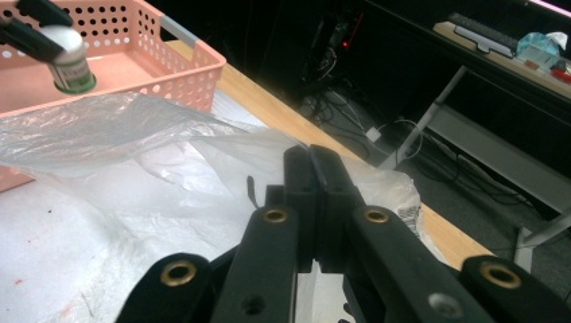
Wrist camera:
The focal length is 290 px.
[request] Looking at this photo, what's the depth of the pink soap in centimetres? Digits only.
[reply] no pink soap in this image
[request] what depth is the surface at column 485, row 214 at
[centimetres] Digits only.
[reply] 154
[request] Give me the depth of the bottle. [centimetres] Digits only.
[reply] 28
